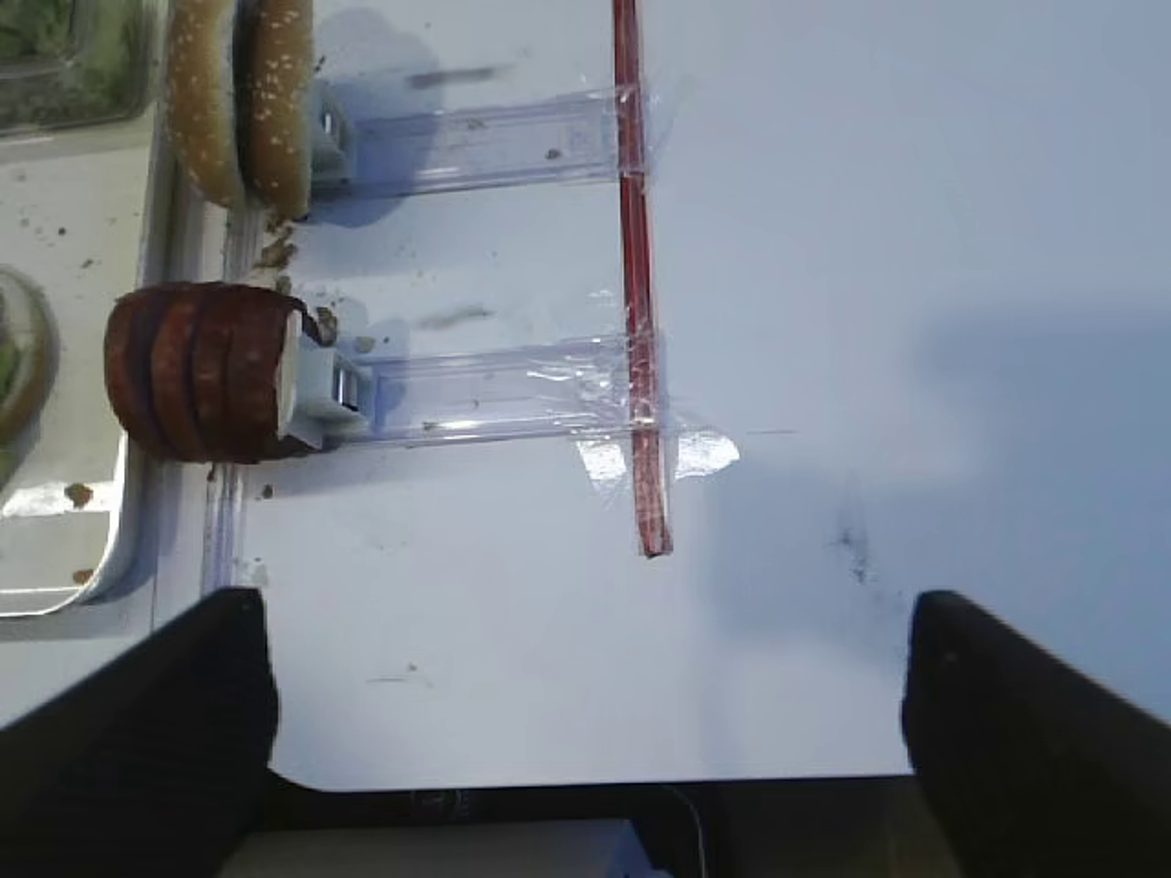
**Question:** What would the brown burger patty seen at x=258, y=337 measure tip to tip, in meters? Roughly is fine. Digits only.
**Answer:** 0.05

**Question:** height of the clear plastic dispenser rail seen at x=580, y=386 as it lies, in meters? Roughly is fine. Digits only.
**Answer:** 0.05

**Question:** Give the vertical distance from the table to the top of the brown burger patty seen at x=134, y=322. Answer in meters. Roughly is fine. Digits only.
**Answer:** 0.06

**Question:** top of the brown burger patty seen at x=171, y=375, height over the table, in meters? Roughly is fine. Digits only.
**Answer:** 0.06

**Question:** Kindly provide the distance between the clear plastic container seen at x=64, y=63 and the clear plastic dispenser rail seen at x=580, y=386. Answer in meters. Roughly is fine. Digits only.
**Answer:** 0.26

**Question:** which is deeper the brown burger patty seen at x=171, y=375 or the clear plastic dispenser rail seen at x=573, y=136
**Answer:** clear plastic dispenser rail

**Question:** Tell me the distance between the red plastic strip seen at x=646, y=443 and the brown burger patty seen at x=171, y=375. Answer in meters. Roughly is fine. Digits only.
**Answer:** 0.17

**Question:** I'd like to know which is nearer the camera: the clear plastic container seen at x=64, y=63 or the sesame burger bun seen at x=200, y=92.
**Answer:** sesame burger bun

